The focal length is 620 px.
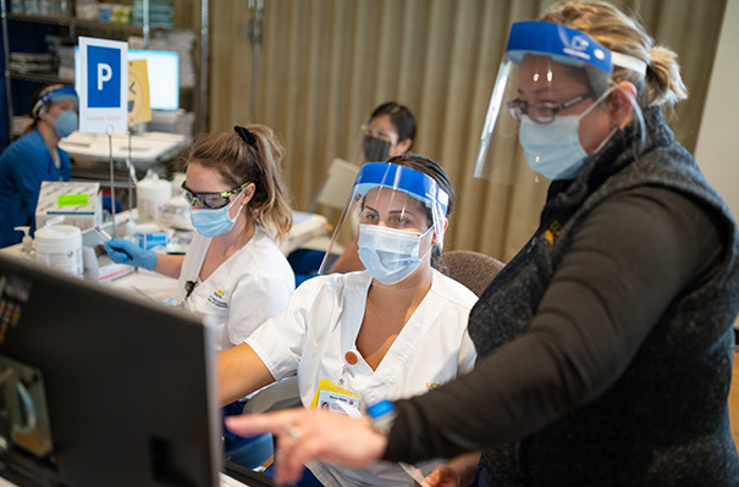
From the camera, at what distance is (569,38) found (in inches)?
33.0

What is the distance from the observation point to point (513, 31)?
917mm

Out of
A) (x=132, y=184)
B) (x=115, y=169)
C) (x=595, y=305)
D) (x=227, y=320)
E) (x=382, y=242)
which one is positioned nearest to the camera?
(x=595, y=305)

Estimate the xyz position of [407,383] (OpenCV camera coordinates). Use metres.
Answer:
(0.08, 0.31, 1.35)

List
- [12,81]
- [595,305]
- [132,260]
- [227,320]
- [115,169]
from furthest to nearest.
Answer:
[12,81], [115,169], [132,260], [227,320], [595,305]

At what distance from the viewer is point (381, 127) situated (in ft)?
10.6

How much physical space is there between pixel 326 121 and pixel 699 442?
3.68 m

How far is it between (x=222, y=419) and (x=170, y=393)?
3.23 feet

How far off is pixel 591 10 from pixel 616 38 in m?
0.06

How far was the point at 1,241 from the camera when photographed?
337 cm

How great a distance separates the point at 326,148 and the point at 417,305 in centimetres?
301

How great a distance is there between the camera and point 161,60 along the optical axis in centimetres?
394

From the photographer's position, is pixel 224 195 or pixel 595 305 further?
pixel 224 195

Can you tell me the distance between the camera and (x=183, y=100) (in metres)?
4.56

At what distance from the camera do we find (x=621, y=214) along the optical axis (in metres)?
0.73

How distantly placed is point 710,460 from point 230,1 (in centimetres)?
424

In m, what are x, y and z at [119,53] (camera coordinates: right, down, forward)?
(-0.90, -0.69, 2.22)

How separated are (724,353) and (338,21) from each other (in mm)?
3691

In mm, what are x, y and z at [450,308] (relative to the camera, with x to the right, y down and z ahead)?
(187, 150, 1425)

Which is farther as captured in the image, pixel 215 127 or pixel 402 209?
pixel 215 127

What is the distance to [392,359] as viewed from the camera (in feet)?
4.49

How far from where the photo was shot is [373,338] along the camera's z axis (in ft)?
4.71

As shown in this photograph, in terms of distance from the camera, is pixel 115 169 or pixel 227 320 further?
pixel 115 169
